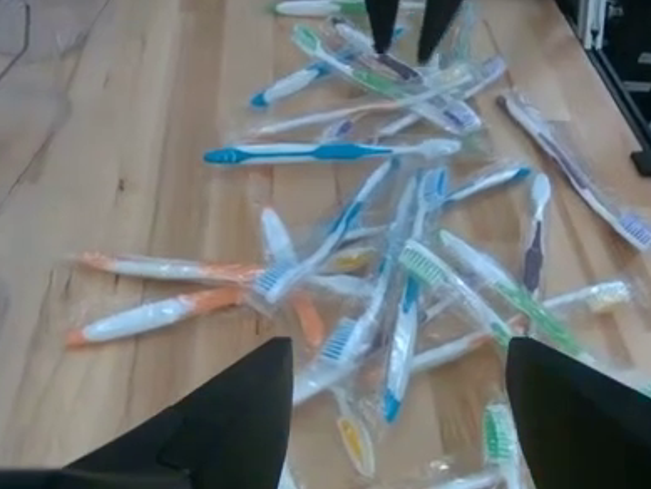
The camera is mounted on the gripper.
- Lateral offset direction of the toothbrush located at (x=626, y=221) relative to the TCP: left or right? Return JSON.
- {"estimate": "right"}
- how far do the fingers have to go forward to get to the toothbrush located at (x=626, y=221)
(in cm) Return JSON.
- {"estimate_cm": 29.4}
